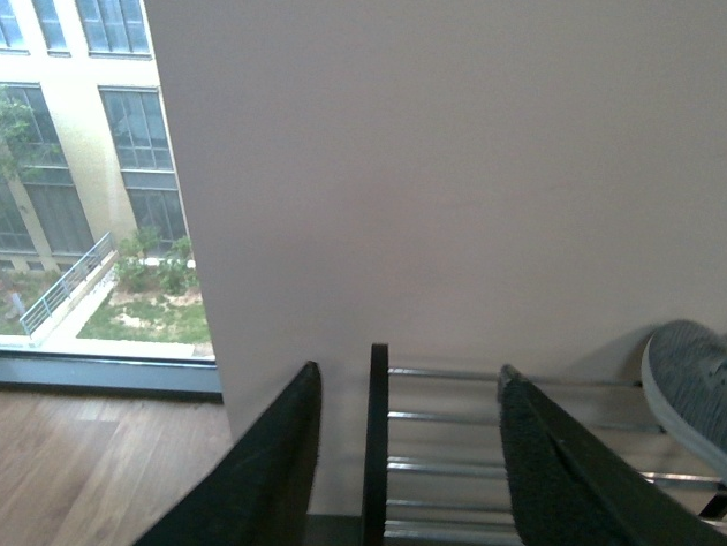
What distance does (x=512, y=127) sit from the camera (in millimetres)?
372

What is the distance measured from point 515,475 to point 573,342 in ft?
1.436

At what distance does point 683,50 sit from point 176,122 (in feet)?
1.302

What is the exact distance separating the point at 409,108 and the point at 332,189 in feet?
0.307

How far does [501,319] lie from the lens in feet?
1.529

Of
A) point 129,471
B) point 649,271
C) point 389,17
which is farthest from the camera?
point 129,471

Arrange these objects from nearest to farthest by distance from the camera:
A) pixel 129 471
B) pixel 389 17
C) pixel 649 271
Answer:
pixel 389 17, pixel 649 271, pixel 129 471

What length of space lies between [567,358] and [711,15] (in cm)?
32.0

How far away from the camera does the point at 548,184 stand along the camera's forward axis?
0.394 m

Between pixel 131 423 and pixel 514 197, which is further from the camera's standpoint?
pixel 131 423

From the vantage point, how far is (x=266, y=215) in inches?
16.55

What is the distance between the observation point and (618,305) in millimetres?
453

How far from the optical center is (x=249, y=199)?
41.3 centimetres

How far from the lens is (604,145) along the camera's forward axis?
0.376 m

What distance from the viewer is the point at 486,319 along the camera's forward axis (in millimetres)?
467

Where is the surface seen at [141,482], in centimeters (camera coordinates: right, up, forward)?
(-44.5, -41.9, 90.4)

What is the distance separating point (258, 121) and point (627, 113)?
296 millimetres

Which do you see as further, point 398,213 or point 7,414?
point 7,414

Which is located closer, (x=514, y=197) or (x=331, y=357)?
(x=514, y=197)

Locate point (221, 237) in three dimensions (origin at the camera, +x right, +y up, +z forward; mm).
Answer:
(-134, 33, 434)

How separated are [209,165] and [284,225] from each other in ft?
0.270

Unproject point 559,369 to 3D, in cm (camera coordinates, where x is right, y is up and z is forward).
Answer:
(21.3, -10.5, 49.6)

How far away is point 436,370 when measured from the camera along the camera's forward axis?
1.644 ft
